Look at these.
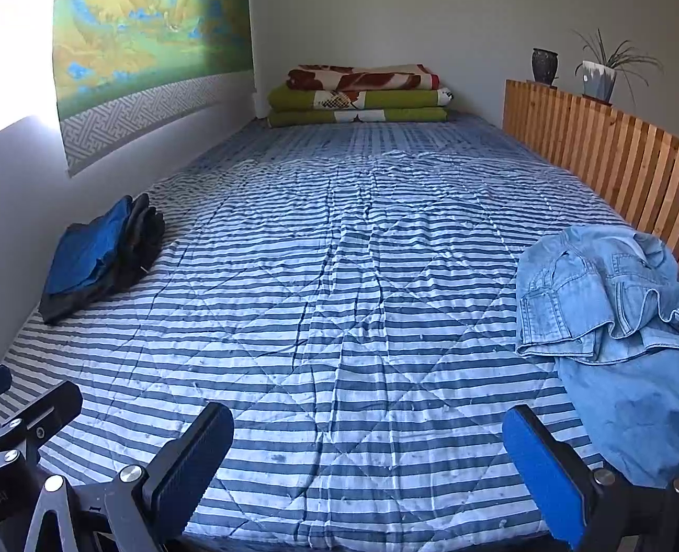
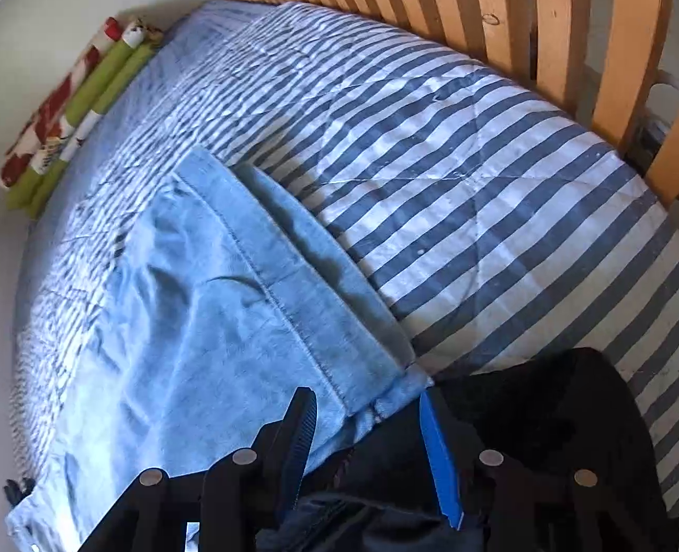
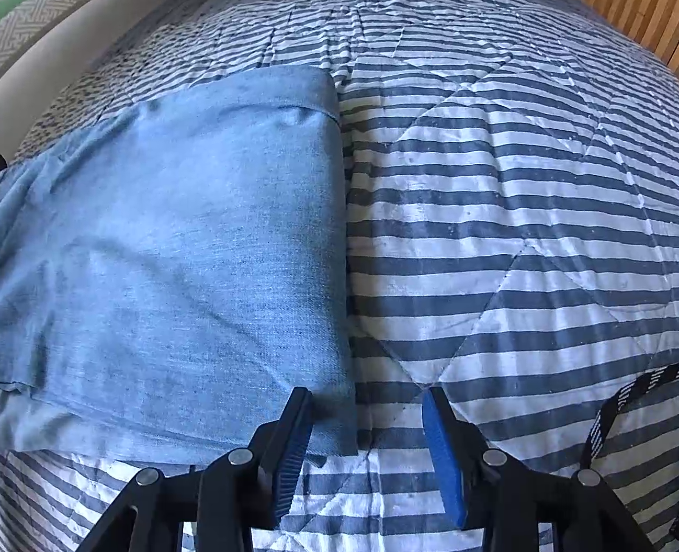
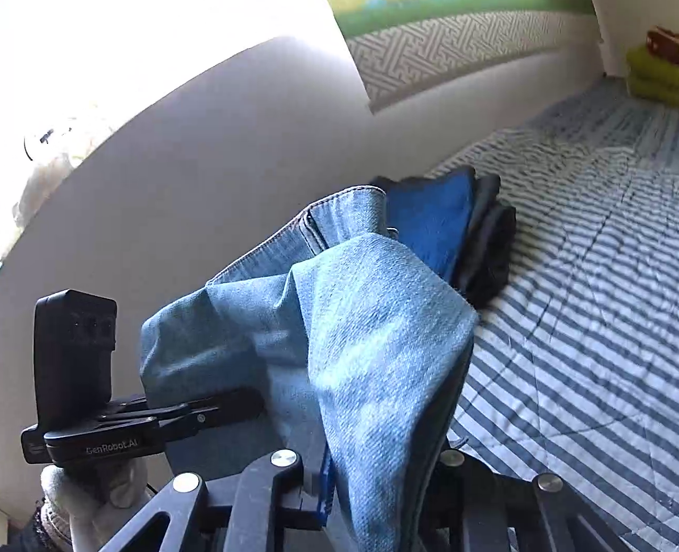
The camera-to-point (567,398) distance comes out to 0.237 metres.
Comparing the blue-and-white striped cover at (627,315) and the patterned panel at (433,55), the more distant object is the patterned panel.
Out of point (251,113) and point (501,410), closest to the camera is point (501,410).
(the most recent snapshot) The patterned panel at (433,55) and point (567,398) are 0.719 metres apart.
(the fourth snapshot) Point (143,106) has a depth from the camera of 0.460 metres.
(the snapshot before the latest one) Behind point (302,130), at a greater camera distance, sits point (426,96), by 0.041 metres.
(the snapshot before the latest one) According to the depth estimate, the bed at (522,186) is 0.182 metres from the camera.
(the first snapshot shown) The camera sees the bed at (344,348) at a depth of 0.371 metres.
